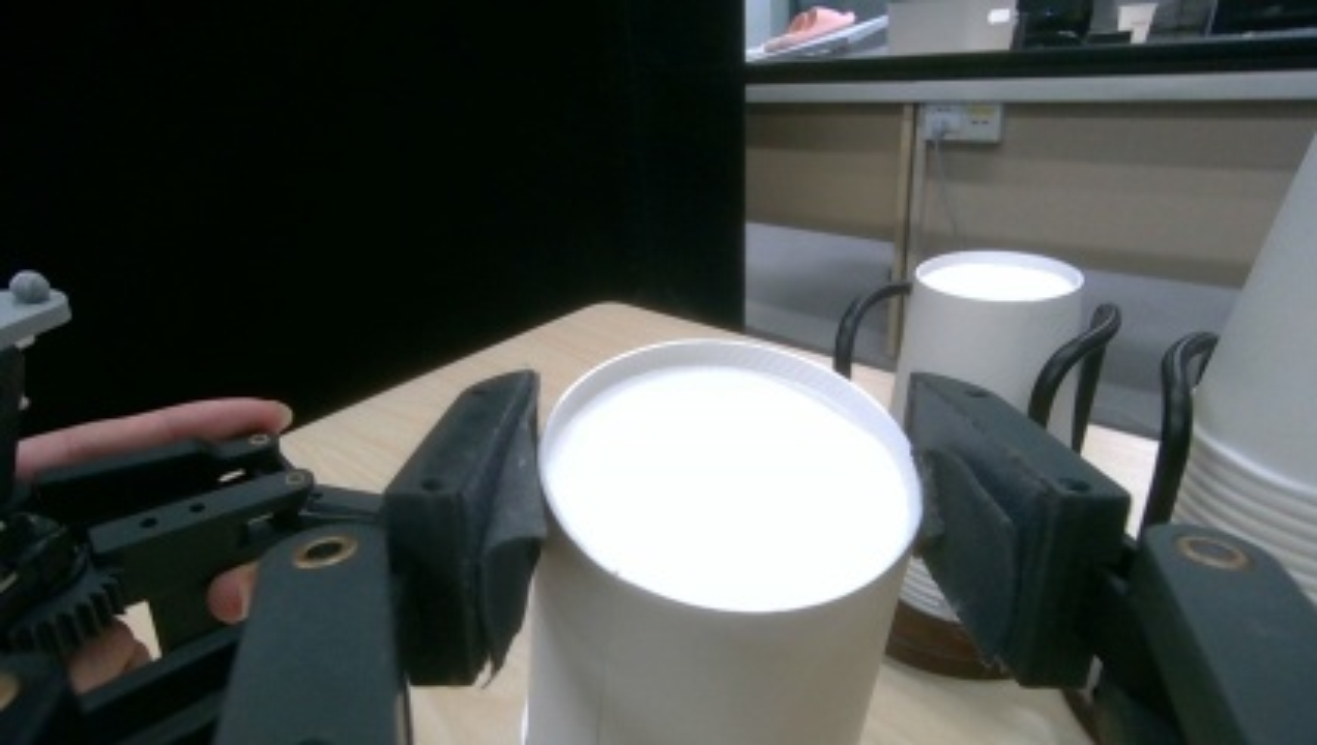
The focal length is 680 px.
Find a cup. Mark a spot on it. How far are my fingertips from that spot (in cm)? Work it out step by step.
Where the fingertips would meet: pixel (710, 412), depth ~ 11.2 cm
Cup: pixel (722, 526), depth ~ 8.3 cm
Ahead = object depth - fingertip depth = 8.3 - 11.2 = -2.9 cm
Right of the fingertips ~ -0.1 cm
Down from the fingertips ~ 1.2 cm
Straight-line distance = sqrt(ahead**2 + right**2 + down**2) = sqrt((-2.9)**2 + (-0.1)**2 + 1.2**2) = 3.1 cm
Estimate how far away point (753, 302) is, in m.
2.258
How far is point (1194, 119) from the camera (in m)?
1.253
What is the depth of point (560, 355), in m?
0.552
